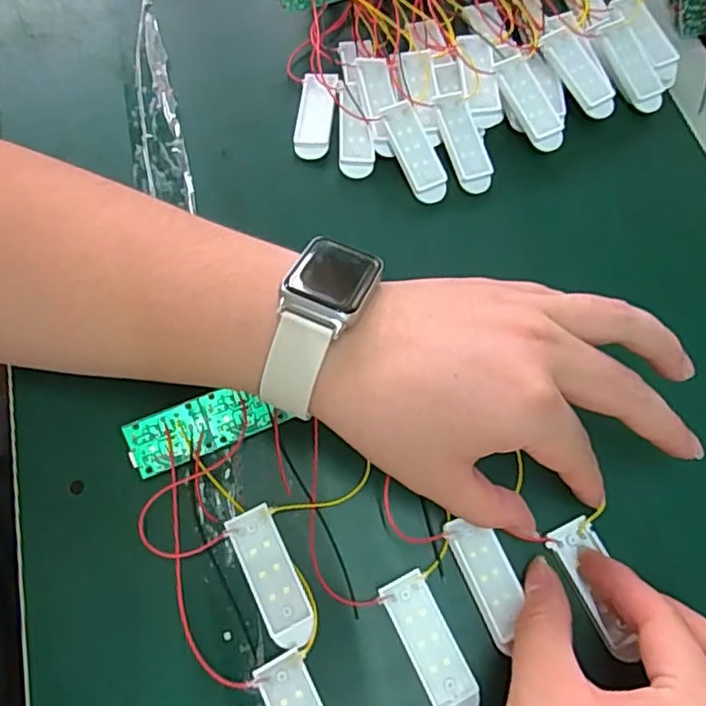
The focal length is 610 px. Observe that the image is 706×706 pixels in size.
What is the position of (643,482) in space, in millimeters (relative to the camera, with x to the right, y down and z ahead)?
(133, 59, 287)

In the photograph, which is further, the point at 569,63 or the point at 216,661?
the point at 569,63

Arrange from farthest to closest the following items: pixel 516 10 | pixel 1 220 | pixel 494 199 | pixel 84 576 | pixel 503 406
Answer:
1. pixel 516 10
2. pixel 494 199
3. pixel 84 576
4. pixel 1 220
5. pixel 503 406

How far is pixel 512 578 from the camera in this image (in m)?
0.270

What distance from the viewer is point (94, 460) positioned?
278 mm

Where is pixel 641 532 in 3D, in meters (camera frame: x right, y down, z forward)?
(0.128, 0.079, 0.280)

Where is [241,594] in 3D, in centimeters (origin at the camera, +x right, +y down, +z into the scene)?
(-4.8, 10.3, 26.6)

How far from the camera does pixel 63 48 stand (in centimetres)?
36.8

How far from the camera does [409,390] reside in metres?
0.223

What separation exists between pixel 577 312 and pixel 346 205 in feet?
0.504

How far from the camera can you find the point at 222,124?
0.353 meters

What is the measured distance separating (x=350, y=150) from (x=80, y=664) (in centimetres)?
28.1

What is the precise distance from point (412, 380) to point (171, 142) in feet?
0.725

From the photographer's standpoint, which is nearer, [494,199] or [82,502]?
[82,502]

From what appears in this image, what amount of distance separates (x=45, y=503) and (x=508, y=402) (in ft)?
0.694

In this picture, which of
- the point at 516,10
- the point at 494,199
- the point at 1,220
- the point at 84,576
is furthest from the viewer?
the point at 516,10

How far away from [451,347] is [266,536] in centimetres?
12.0

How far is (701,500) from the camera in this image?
0.287 m

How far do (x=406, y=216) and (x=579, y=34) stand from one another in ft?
0.511

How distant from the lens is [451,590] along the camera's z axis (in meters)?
0.270

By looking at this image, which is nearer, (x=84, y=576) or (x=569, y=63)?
(x=84, y=576)

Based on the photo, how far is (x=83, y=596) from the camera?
0.266 m

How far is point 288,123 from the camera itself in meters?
0.355
